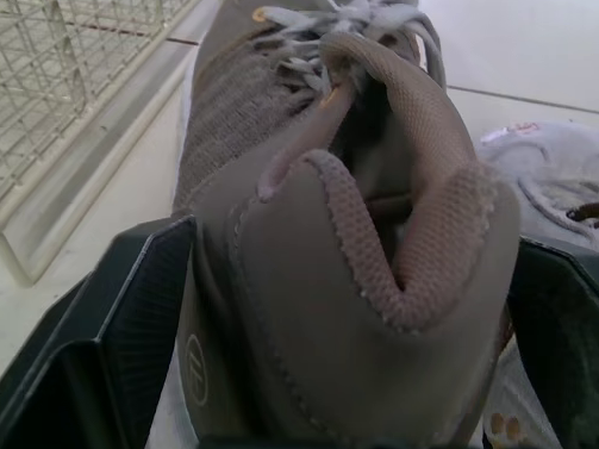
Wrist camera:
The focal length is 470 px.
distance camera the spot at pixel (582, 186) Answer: Approx. 14.5 cm.
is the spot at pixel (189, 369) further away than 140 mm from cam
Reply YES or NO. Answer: NO.
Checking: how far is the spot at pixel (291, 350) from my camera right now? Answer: Approx. 6.6 cm.
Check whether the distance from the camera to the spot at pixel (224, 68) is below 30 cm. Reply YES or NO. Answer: YES.
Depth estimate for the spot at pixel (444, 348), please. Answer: Approx. 6.1 cm.
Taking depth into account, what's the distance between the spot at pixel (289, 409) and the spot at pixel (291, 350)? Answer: Approx. 0.9 cm.
